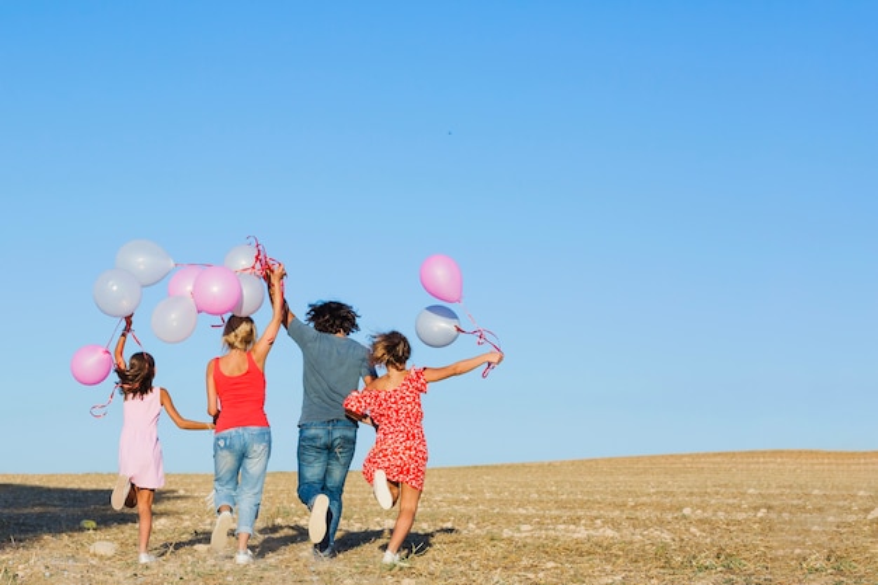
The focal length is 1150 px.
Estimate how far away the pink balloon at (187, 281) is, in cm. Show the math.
Edges: (168, 295), (201, 266)
Actual size ≈ 40.7 cm
Apparent size = √((201 − 168)² + (295 − 266)²) = 44 px
Distance from the camera = focal length × actual size / apparent size = 1150 × 40.7 / 44 = 1063.8 cm
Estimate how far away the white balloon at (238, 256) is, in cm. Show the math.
Edges: (224, 258), (255, 258)
Actual size ≈ 28.8 cm
Apparent size = 255 − 224 = 31 px
Distance from the camera = focal length × actual size / apparent size = 1150 × 28.8 / 31 = 1068.4 cm
